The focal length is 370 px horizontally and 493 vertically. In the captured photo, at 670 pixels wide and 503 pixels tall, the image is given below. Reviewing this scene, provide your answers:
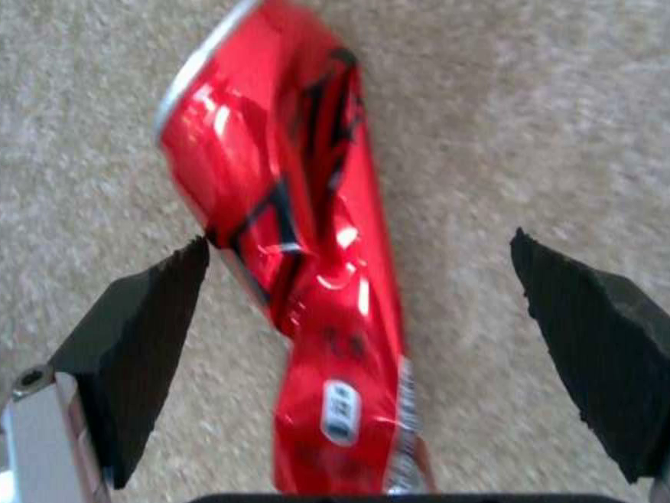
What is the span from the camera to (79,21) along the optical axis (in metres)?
0.15

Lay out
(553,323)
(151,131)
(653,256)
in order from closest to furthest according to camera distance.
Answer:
(553,323)
(653,256)
(151,131)

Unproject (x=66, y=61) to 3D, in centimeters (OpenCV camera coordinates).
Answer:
(-11.0, -5.8, 15.0)

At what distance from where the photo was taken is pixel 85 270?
16.3 cm

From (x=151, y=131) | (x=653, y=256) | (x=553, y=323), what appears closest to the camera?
(x=553, y=323)

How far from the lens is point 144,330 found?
0.08m

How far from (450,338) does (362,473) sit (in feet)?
0.18

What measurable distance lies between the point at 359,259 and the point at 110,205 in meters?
0.12

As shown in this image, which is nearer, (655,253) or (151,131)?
(655,253)

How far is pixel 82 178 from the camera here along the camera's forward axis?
0.16 meters

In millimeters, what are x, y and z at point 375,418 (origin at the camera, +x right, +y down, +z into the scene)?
(11, 35, 103)

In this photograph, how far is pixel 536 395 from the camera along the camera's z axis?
136 millimetres

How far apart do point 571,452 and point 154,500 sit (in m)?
0.18

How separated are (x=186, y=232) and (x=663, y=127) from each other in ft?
0.56

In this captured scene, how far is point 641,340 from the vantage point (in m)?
0.08

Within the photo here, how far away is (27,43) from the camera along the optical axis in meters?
0.15

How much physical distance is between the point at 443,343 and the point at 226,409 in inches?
3.76

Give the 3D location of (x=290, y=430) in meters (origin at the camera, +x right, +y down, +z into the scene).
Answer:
(-0.013, 0.038, 0.105)

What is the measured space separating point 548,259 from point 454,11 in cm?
6.8

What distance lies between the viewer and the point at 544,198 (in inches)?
4.96

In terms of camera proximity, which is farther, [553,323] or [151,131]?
[151,131]

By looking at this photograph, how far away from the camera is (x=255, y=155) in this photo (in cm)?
9.5

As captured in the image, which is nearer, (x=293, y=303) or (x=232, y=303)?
(x=293, y=303)
